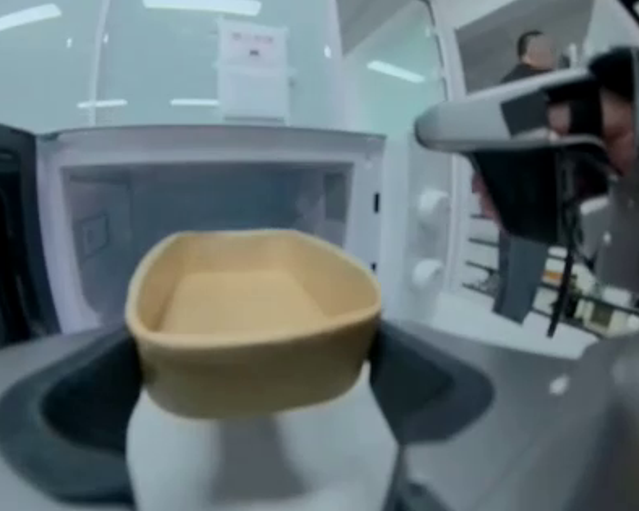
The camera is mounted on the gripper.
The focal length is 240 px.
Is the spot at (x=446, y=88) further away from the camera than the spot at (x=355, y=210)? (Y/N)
Y
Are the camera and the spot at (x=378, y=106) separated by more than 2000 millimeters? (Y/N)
N
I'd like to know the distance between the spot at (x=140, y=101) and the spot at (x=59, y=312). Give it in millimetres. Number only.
913
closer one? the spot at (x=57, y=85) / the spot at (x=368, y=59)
spot at (x=57, y=85)
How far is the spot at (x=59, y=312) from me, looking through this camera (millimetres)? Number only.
138
